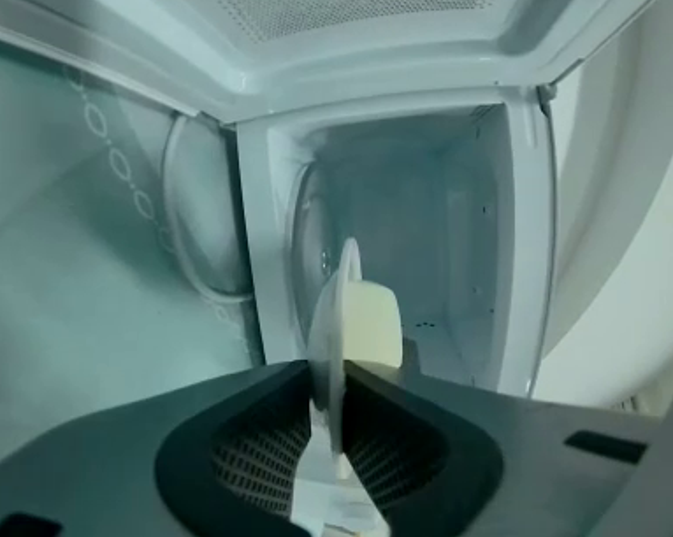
The spot at pixel (313, 479) sits 24.1 centimetres from the camera.
Of the spot at pixel (403, 434) and the spot at pixel (164, 360), the more remote from the camera is the spot at pixel (164, 360).
Measured point to point, the spot at pixel (487, 95) and the spot at pixel (252, 309) are 27.3 centimetres apart.
The range from the camera to the spot at pixel (487, 95) is 14.9 centimetres.
The spot at pixel (234, 192) has a depth from the camera of 22.6 centimetres.
The spot at pixel (123, 104) sits 10.7 centimetres from the camera.
